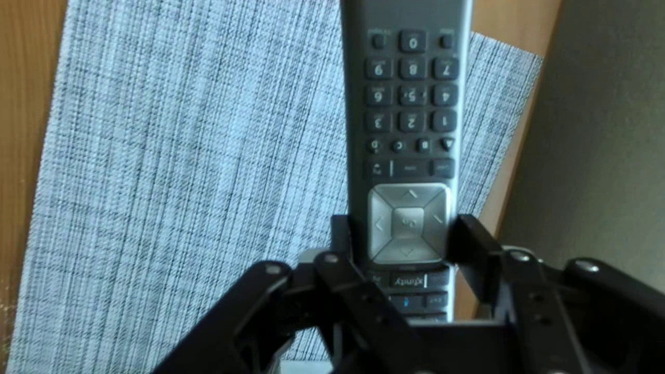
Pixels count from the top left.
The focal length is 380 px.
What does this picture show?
A black gripper is holding a dark remote with a silver square pad above a grey-blue woven mat on a brown wooden surface.

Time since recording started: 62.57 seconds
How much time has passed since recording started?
62.57 seconds

From the camera's point of view, which is nearer: the point at (x=558, y=318) or the remote @ (x=410, y=106)?
The point at (x=558, y=318)

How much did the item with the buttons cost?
Can't tell from the photo.

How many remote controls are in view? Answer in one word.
One

